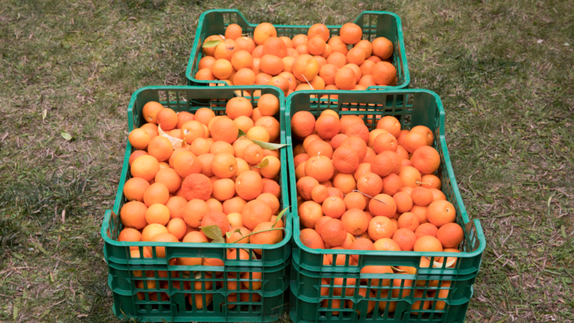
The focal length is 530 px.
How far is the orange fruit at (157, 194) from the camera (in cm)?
258.2
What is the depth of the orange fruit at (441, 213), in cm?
259.6
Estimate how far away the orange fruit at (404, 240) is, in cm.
251.8
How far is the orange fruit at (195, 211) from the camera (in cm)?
252.3
